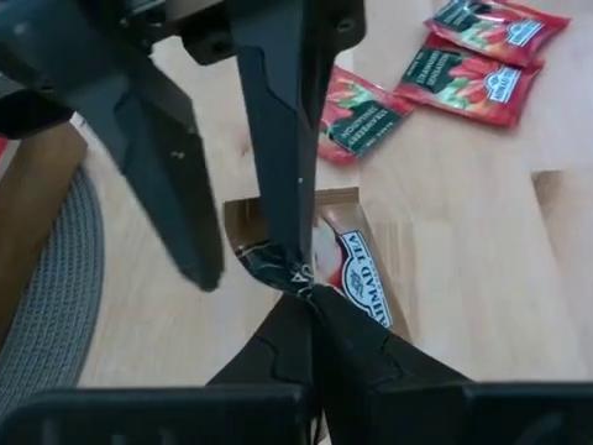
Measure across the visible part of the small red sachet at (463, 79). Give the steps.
Actual size ≈ 7.3 cm
Edges: (410, 64), (525, 97)
Size in the image = √((525 − 410)² + (97 − 64)²) = 120 px
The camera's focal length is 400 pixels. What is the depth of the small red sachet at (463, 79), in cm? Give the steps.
Depth = focal length × actual size / size in the image = 400 × 7.3 / 120 = 24.3 cm
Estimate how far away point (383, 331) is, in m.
0.076
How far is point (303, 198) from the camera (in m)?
0.095
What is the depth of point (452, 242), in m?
0.210
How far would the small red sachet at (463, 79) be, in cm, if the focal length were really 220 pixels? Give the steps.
Depth = focal length × actual size / size in the image = 220 × 7.3 / 120 = 13.4 cm
